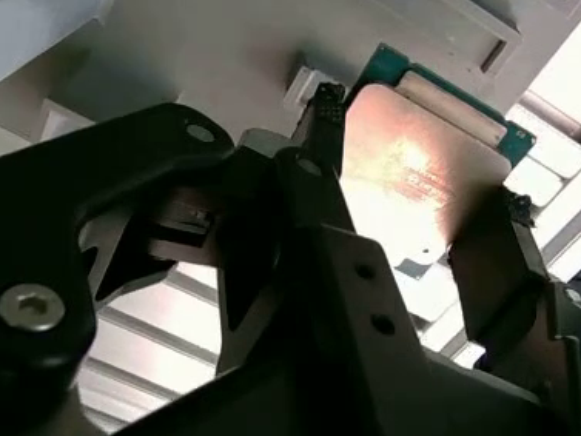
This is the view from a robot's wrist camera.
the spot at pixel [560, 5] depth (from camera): 174 mm.
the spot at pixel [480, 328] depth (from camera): 130 mm.
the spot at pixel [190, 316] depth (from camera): 310 mm.
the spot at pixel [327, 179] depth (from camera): 109 mm.
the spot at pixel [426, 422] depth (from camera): 67 mm.
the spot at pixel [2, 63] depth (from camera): 165 mm.
